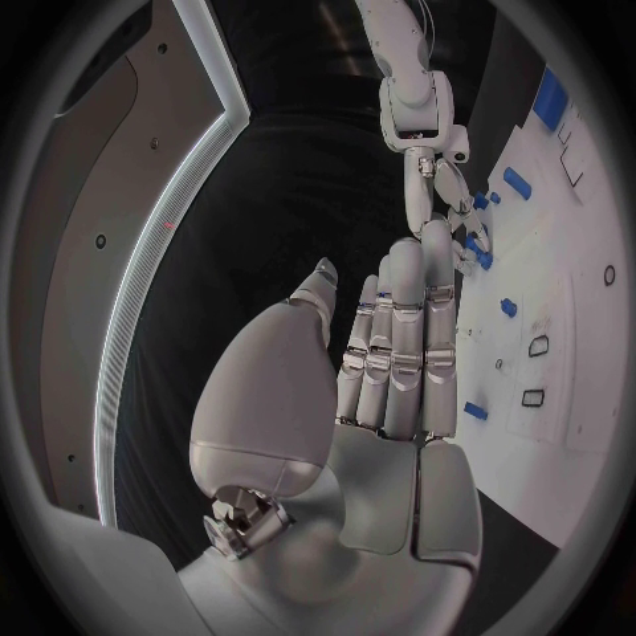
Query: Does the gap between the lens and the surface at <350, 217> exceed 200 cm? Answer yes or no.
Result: no
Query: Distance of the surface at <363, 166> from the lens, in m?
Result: 0.780 m
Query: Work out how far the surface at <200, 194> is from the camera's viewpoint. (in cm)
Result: 97.1 cm
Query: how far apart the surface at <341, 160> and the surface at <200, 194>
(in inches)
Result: 37.6 in
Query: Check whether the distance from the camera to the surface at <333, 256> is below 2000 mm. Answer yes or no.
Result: yes
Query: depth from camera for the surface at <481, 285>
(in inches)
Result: 8.6 in
